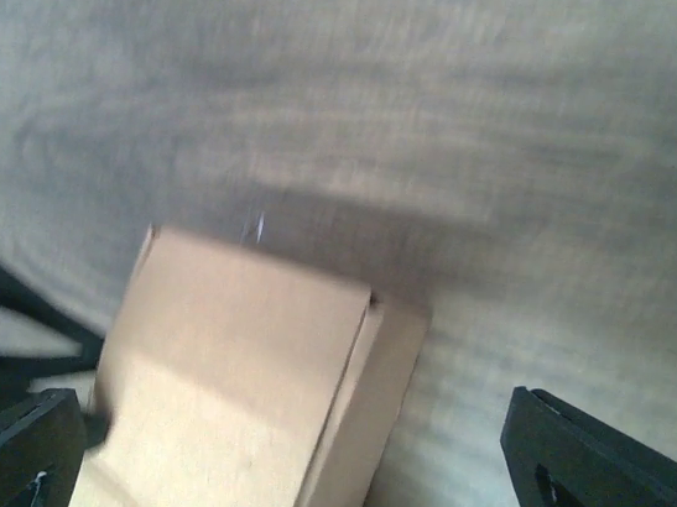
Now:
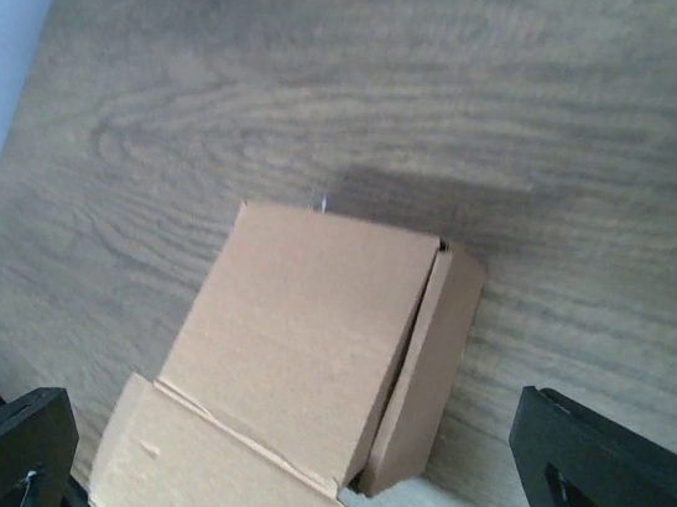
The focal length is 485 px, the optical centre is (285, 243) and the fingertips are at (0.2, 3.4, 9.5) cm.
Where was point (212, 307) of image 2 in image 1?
[117, 363]
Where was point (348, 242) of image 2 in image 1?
[267, 293]
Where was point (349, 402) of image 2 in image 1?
[268, 493]
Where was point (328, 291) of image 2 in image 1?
[244, 354]
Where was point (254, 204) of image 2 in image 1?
[164, 236]
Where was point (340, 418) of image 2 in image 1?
out of view
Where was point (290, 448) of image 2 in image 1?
out of view
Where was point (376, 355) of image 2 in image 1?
[296, 438]
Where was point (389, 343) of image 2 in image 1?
[310, 423]
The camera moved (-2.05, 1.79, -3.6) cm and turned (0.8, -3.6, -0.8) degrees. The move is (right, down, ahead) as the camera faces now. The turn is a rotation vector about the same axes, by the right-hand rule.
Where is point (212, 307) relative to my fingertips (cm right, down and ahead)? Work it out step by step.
Match in image 1: (117, 363)
Lens distortion: small
With the camera's turn undone = (117, 363) rotated by (-0.8, 3.6, 0.8) degrees = (148, 366)
Parallax in x = 148 − 212 = -64 px
Pixels from centre = 148 − 285 = -137 px
Depth = (focal length × move right − pixels from centre × move ahead) / parallax = (485 × (-2.05) − (-137) × (-3.6)) / (-64) = (-994.25 − 493.2) / (-64) = -1487.45 / (-64) = 23.2 cm
Right of the camera = (x − centre x) × depth / focal length = (212 − 285) × 23.2 / 485 = -3.5 cm
Down from the camera = (y − centre y) × depth / focal length = (307 − 243) × 23.2 / 485 = 3.1 cm
Offset = (right, down, depth) − fingertips = (-3.5, 3.1, 23.2) − (0.2, 3.4, 9.5) = (-3.7, -0.3, 13.7) cm
Between the fingers? no
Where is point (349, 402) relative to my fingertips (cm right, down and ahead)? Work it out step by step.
Match in image 1: (268, 493)
Lens distortion: small
With the camera's turn undone = (268, 493) rotated by (-0.8, 3.6, 0.8) degrees = (295, 501)
Parallax in y = 501 − 402 = 99 px
Pixels from centre = 501 − 243 = 258 px
Depth = (focal length × move down − pixels from centre × move ahead) / parallax = (485 × 1.79 − 258 × (-3.6)) / 99 = (868.15 − (-928.8)) / 99 = 1796.95 / 99 = 18.2 cm
Right of the camera = (x − centre x) × depth / focal length = (349 − 285) × 18.2 / 485 = 2.4 cm
Down from the camera = (y − centre y) × depth / focal length = (402 − 243) × 18.2 / 485 = 6.0 cm
Offset = (right, down, depth) − fingertips = (2.4, 6.0, 18.2) − (0.2, 3.4, 9.5) = (2.2, 2.6, 8.7) cm
Between the fingers? no
